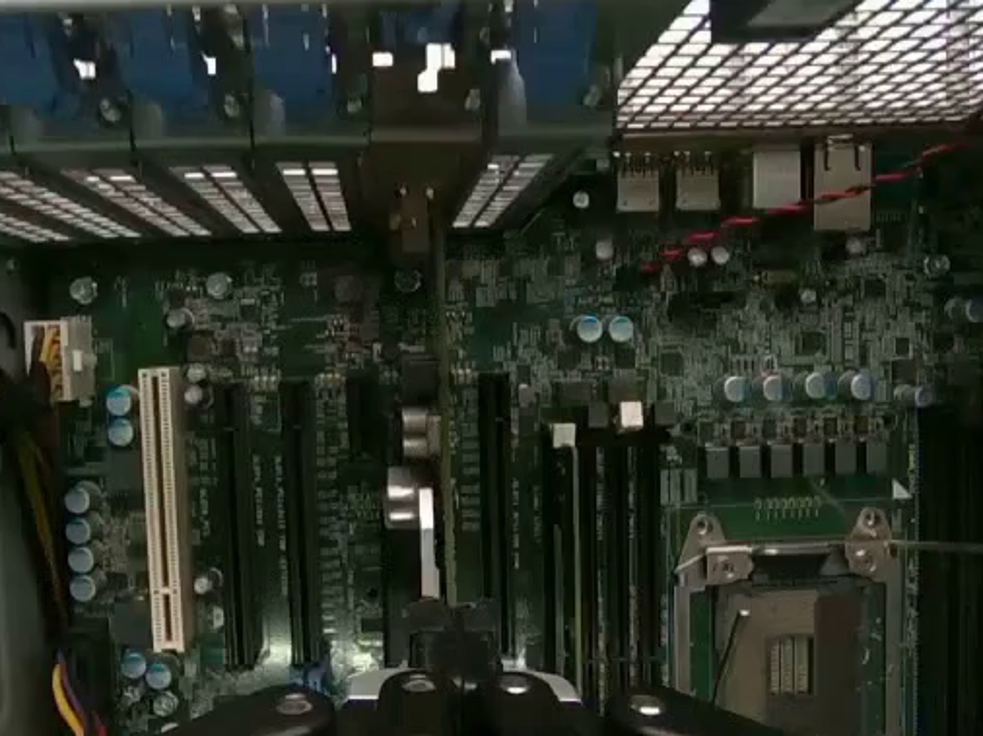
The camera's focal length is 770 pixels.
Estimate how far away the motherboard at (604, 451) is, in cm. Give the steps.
True size ≈ 27.6 cm
Edges: (63, 432), (917, 463)
Size in the image = √((917 - 63)² + (463 - 432)²) = 855 px
Depth = focal length · true size / size in the image = 770 · 27.6 / 855 = 24.9 cm
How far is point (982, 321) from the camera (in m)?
0.24
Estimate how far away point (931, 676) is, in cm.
25.2
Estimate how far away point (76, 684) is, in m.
0.21
